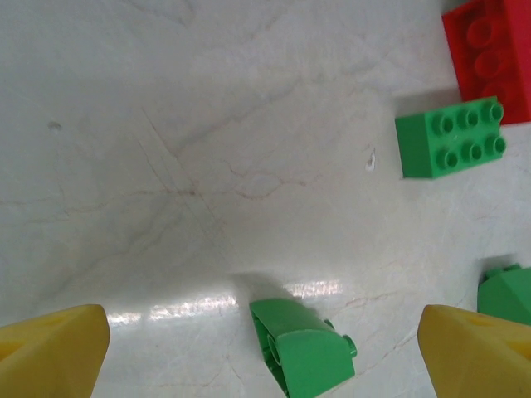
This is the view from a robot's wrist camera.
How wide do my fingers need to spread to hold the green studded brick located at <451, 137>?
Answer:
about 31 mm
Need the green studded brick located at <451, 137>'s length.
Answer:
about 51 mm
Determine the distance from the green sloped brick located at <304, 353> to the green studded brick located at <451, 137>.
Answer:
about 119 mm
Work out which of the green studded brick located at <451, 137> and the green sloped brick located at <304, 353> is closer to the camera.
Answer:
the green sloped brick
